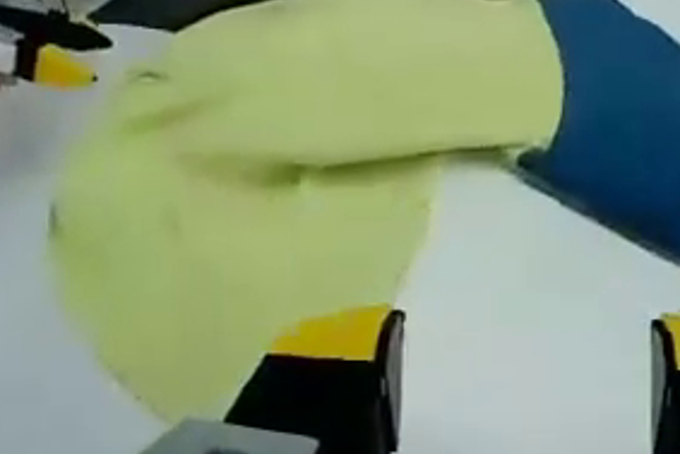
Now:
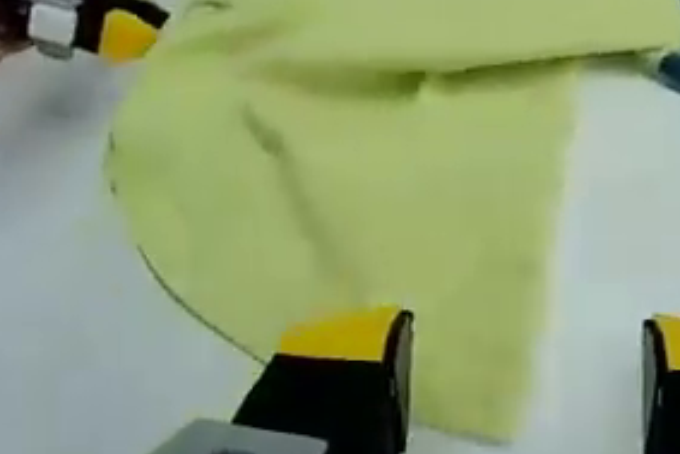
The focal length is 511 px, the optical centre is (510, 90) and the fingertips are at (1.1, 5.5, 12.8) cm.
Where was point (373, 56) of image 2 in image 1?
[267, 145]
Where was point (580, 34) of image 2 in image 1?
[452, 126]
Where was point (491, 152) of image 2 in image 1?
[348, 249]
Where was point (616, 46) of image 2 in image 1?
[482, 141]
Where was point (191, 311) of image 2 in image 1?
[114, 374]
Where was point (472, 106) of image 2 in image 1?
[342, 201]
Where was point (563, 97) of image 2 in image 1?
[424, 193]
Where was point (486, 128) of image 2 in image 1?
[348, 224]
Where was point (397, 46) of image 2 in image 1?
[291, 134]
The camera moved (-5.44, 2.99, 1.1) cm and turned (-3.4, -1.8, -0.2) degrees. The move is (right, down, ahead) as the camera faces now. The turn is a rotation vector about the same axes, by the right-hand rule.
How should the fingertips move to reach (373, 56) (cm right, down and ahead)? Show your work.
Same point in image 1: (267, 145)
Lens distortion: too large to triangulate
Depth by eye ≈ 24.3 cm
Right of the camera ≈ -6.7 cm
Down from the camera ≈ -1.7 cm
From the fingertips = (right, down, depth) − fingertips = (-6.7, -1.7, 24.3) − (1.1, 5.5, 12.8) = (-7.8, -7.2, 11.5) cm
Between the fingers? no
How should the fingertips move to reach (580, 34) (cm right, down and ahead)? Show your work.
Same point in image 1: (452, 126)
Lens distortion: small
Without the rotation = (452, 126) rotated by (3.4, 1.8, 0.2) degrees = (468, 95)
Parallax in x = 468 − 580 = -112 px
Pixels from centre = 468 − 510 = -42 px
Depth = (focal length × move right − pixels from centre × move ahead) ÷ parallax = (511 × (-5.44) − (-42) × 1.1) ÷ (-112) = (-2779.84 − (-46.2)) ÷ (-112) = -2733.64 ÷ (-112) = 24.4 cm
Right of the camera = (x − centre x) × depth ÷ focal length = (580 − 510) × 24.4 ÷ 511 = 3.3 cm
Down from the camera = (y − centre y) × depth ÷ focal length = (34 − 90) × 24.4 ÷ 511 = -2.7 cm
From the fingertips = (right, down, depth) − fingertips = (3.3, -2.7, 24.4) − (1.1, 5.5, 12.8) = (2.2, -8.2, 11.6) cm
Between the fingers? no
